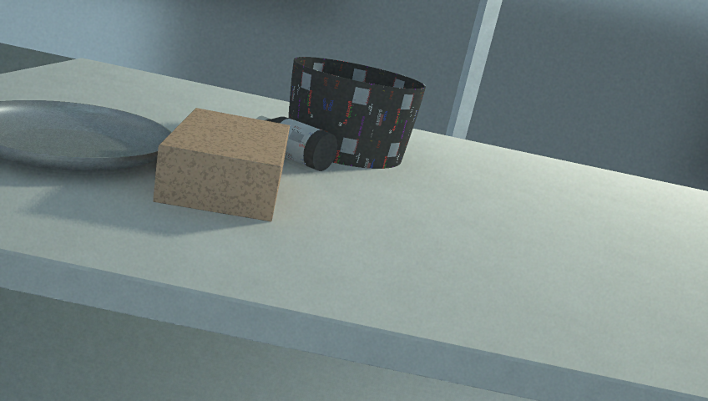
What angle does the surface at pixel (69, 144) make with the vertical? About 90°
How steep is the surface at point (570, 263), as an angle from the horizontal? About 0°
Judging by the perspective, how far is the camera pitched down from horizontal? About 19°
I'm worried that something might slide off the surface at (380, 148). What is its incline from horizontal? About 84°
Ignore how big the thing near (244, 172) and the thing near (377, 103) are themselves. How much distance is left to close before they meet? About 8 centimetres
